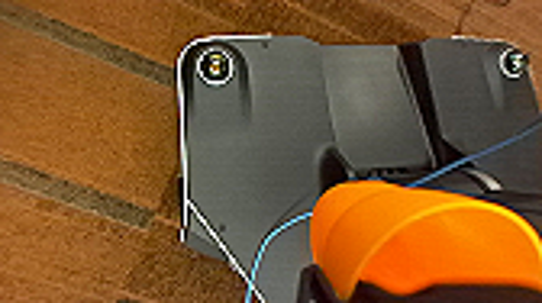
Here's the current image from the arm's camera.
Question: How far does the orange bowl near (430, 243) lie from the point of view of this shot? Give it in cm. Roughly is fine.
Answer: 15

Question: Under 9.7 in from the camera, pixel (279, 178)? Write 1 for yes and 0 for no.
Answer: 0

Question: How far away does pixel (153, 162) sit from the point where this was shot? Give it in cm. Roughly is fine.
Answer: 67

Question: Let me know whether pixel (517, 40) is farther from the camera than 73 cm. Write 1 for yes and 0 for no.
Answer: 1

